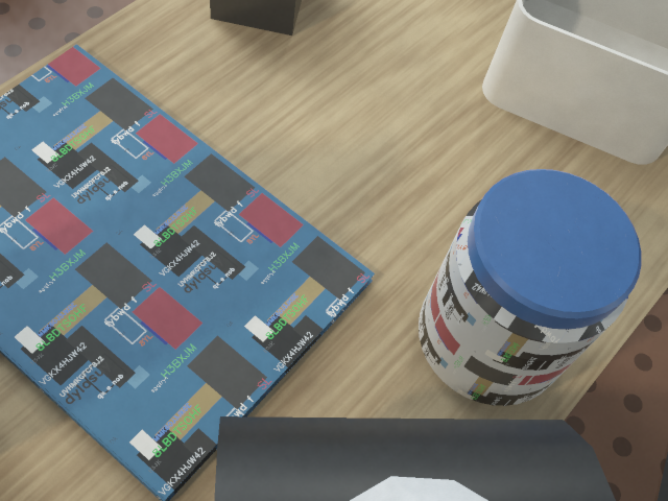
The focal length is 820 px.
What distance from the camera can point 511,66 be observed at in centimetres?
49.1

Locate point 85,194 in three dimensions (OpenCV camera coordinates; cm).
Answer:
(-13.6, -3.1, 44.7)

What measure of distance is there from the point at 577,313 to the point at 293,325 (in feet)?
0.50

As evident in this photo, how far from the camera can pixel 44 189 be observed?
446 millimetres

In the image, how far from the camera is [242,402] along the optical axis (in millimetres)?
400

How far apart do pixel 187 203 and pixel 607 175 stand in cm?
25.7

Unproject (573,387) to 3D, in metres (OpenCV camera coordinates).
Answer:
(0.127, 0.073, 0.434)

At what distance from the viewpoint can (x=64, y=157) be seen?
45.7cm

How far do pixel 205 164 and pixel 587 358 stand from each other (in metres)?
0.24

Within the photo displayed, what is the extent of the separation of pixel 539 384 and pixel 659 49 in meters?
0.29

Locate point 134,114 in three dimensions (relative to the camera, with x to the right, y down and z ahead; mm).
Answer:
(-117, -79, 477)

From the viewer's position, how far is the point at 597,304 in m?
0.33

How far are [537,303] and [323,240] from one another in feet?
0.49

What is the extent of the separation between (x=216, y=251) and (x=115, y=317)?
6.4cm

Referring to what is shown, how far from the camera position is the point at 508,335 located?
13.78 inches

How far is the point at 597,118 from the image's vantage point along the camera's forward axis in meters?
0.49

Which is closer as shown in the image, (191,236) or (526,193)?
(526,193)

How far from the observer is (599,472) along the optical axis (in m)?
0.25

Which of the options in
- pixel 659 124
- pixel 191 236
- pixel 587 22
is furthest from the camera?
pixel 587 22

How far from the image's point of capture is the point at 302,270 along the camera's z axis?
1.441ft

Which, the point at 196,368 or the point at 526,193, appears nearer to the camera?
the point at 526,193

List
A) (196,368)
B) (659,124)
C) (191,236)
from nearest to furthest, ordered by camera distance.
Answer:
(196,368), (191,236), (659,124)
